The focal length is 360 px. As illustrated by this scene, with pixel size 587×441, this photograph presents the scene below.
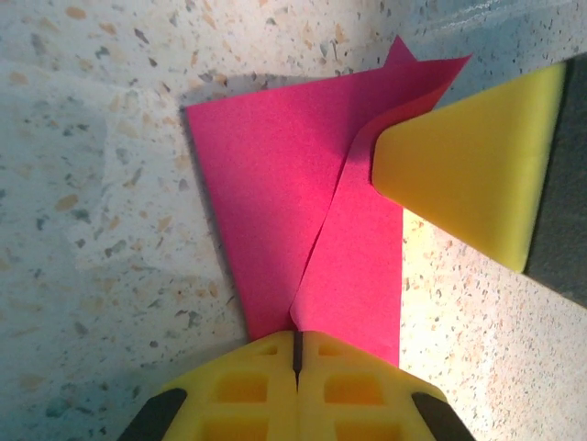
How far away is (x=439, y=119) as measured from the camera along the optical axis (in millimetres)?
73

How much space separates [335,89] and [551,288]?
0.064 metres

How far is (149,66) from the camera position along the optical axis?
6.6 cm

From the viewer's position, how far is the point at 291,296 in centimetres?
9.0

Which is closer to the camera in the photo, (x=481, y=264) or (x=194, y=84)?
(x=194, y=84)

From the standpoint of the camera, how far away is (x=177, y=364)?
77mm

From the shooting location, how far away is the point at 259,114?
0.078 meters

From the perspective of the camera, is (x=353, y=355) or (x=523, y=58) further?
(x=523, y=58)

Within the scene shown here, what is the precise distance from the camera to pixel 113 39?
0.062 metres

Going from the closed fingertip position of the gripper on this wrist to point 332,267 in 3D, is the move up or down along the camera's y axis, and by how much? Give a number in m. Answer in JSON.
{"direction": "up", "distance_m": 0.021}

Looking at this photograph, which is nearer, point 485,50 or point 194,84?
point 194,84

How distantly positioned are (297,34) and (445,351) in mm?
131

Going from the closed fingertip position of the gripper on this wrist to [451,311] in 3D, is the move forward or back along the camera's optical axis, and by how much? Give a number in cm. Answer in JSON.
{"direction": "forward", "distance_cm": 5.2}

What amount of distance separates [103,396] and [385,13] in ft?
0.385

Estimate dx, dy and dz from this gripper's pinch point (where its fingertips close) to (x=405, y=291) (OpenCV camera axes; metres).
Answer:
(0.038, -0.009, 0.031)

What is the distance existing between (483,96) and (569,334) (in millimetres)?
267

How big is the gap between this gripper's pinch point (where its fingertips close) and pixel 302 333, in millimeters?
9

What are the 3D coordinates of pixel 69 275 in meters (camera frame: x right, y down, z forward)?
(-0.040, 0.010, 0.062)

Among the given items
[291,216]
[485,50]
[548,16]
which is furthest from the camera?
[548,16]

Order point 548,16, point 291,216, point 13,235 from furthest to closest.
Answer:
point 548,16
point 291,216
point 13,235

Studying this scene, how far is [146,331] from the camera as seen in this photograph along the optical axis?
0.236 ft

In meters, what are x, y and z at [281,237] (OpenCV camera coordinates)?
(-0.003, 0.004, 0.086)

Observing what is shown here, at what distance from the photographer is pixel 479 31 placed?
5.21 inches

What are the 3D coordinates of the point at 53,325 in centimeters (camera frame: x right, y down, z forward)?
(-4.2, 1.9, 6.2)

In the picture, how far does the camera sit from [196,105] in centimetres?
7.1

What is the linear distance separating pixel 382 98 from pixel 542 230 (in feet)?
0.187

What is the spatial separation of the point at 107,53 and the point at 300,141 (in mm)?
43
